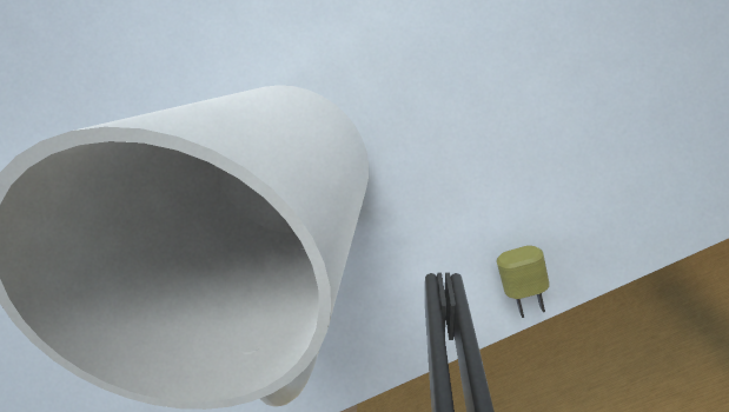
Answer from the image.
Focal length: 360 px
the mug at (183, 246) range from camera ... 16.0 cm
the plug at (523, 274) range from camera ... 18.7 cm
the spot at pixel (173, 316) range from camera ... 13.6 cm
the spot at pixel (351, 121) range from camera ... 18.0 cm
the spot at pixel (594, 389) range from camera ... 49.6 cm
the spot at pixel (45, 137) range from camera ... 20.3 cm
